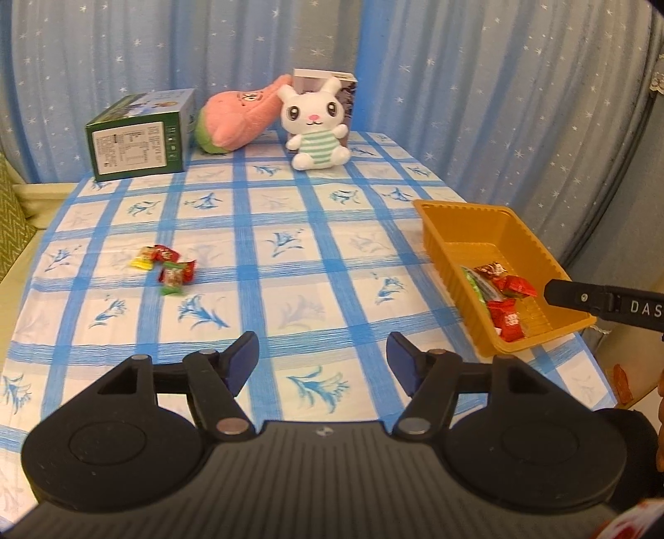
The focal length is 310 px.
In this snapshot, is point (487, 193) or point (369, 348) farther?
point (487, 193)

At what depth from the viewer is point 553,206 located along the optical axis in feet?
3.333

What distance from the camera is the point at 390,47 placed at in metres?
0.706

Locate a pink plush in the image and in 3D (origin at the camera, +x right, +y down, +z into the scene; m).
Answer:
(241, 113), at (-0.172, -0.310, 0.577)

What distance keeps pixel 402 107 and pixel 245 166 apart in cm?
52.7

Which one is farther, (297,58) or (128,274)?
(297,58)

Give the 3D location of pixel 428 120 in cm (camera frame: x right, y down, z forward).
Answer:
(31.7, -43.0, 83.1)

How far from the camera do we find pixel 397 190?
0.593 meters

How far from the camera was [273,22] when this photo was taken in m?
0.662

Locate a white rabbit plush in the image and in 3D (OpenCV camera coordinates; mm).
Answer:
(315, 124), at (-16, -263, 550)

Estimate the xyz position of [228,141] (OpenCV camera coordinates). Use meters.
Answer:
(-0.188, -0.238, 0.560)

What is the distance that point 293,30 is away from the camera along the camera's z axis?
63.4 cm

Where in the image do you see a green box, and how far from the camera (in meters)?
[142, 137], 0.478 meters

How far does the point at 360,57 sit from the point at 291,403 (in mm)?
854

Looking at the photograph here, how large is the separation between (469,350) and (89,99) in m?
1.228

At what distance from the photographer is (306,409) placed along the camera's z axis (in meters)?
0.265

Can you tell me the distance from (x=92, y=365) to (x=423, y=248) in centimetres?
47.9

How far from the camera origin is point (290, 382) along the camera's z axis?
11.22 inches

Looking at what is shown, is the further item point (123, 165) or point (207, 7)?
point (207, 7)

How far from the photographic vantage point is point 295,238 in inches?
17.60

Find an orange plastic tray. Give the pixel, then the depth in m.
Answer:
[453, 224], 0.473 m
